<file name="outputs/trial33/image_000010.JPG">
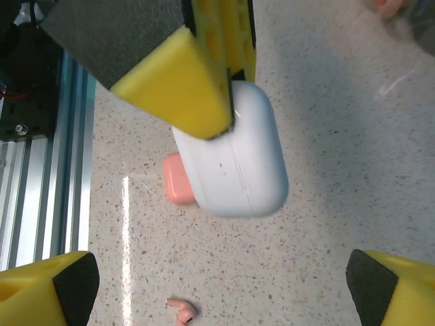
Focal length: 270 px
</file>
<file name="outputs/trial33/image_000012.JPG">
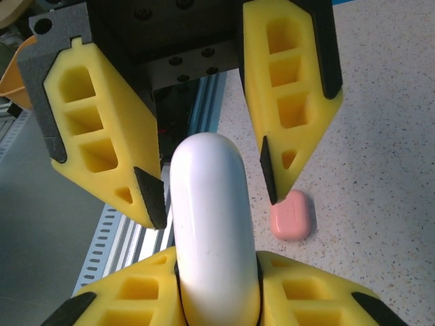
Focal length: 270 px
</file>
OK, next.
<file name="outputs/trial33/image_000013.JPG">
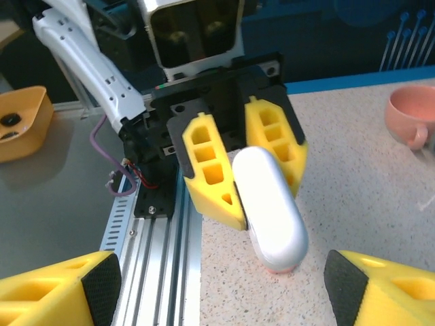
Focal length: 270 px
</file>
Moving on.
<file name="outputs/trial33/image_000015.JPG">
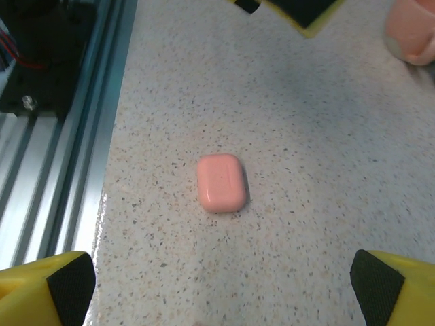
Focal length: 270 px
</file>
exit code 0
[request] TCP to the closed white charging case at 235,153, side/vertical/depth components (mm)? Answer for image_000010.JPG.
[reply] 5 to the right; 31 up; 26 forward
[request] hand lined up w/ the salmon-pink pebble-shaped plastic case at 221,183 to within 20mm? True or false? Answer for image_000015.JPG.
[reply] false
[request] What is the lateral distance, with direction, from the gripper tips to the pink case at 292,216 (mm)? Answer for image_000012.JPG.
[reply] 81 to the right
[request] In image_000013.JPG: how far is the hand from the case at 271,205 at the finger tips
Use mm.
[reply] 36
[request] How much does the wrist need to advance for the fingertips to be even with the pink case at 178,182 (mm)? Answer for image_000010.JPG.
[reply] 180
